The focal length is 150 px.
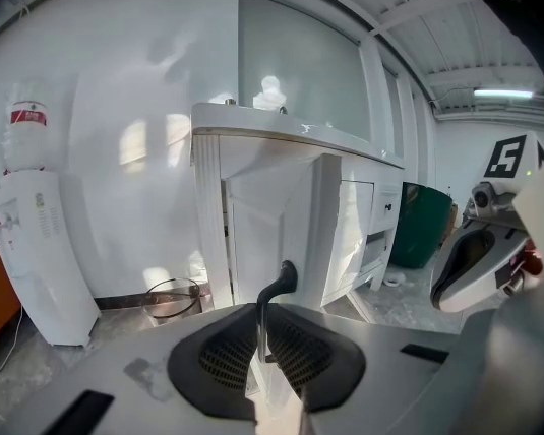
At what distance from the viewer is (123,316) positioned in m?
0.523

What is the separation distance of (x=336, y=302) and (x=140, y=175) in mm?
1206

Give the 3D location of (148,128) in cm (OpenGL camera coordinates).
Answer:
(-55.3, 42.8, -53.3)

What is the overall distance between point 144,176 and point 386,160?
1.067 meters

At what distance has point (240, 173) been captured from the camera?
1.042ft

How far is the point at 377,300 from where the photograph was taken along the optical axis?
76.4cm

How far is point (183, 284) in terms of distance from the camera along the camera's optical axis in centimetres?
72.3

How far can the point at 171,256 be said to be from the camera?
2.221ft

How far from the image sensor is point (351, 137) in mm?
425

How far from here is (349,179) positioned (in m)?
0.486

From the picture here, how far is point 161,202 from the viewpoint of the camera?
61.9cm

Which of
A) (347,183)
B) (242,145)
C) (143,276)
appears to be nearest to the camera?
(242,145)

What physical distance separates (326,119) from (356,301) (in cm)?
135.1

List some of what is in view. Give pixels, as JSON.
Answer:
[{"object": "upright black door handle", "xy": [279, 277]}]

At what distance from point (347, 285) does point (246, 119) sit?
2.418ft

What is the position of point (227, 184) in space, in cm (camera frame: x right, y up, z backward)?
(-9.2, 7.0, -30.8)

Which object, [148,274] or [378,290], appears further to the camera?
[378,290]

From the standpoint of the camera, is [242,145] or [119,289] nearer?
[242,145]
